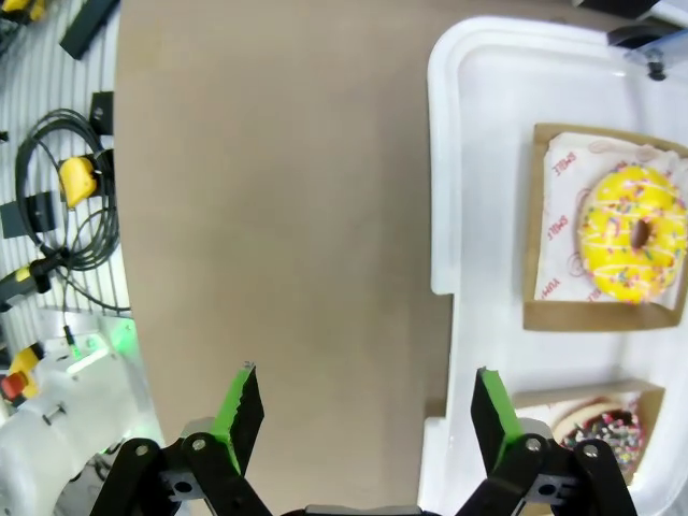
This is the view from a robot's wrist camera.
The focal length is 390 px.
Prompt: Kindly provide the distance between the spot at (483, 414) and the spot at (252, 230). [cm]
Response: 21.5 cm

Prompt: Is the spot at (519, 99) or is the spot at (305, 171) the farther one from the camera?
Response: the spot at (305, 171)

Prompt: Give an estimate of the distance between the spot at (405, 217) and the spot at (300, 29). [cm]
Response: 15.6 cm

